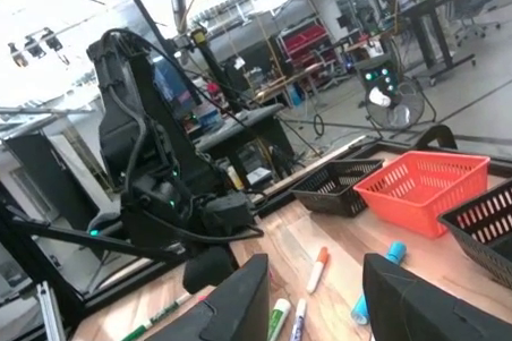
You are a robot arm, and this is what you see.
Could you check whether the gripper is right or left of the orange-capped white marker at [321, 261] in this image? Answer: left
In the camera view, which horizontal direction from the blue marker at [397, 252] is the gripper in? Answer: left
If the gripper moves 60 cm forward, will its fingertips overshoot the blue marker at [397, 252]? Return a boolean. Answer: true
